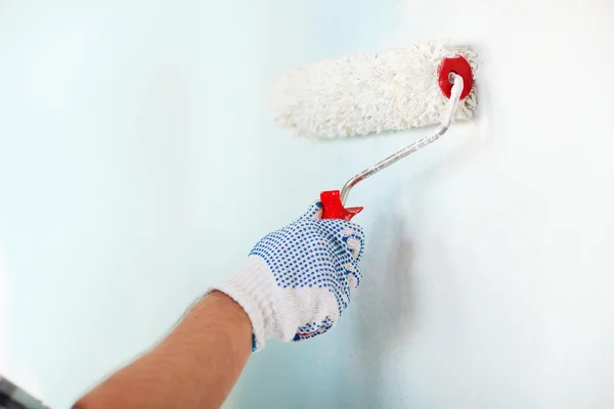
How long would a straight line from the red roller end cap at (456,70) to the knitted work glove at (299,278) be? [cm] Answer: 27.5
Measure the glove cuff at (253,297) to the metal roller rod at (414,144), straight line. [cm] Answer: 24.0
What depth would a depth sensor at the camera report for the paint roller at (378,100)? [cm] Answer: 91.8
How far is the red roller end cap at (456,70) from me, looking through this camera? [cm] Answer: 86.7
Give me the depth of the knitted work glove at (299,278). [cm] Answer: 83.1
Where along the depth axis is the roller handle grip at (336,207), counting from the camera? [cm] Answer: 90.0
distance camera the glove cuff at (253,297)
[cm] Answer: 80.6
